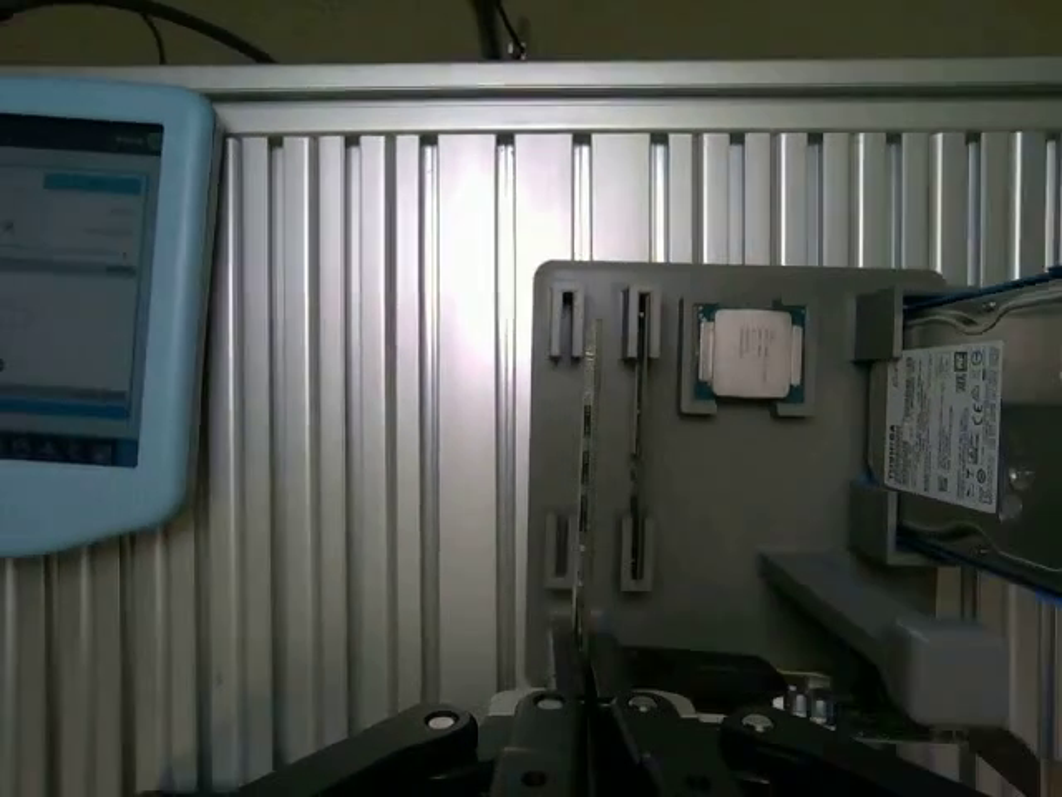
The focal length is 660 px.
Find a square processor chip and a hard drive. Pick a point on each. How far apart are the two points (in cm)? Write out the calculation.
Square processor chip: at (750, 352), depth: about 31.4 cm
Hard drive: at (949, 435), depth: about 25.6 cm
Offset across the image: about 7.1 cm
Depth offset = 31.4 - 25.6 = 5.8 cm
Distance = sqrt(offset across the image^2 + depth offset^2) = sqrt(7.1^2 + 5.8^2) = 9.2 cm
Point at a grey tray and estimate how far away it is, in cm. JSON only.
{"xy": [730, 532], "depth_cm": 32.9}
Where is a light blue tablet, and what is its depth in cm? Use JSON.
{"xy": [83, 299], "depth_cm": 30.8}
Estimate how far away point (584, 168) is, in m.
0.340
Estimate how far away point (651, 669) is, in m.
0.282
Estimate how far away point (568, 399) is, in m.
0.330
